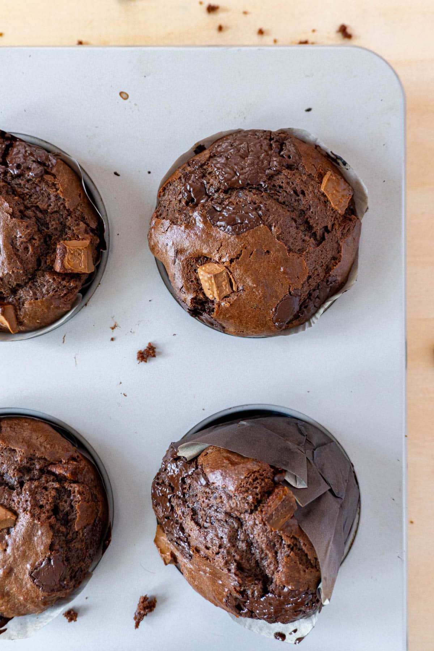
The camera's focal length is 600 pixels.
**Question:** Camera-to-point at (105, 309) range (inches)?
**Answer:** 9.1 in.

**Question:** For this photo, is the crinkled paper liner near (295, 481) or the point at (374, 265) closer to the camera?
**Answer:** The crinkled paper liner near (295, 481).

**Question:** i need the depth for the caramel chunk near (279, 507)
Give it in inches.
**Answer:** 7.4 in.

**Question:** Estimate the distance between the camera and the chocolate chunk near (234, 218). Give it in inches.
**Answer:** 7.7 in.

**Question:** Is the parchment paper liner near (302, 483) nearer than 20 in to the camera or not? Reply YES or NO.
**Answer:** YES.

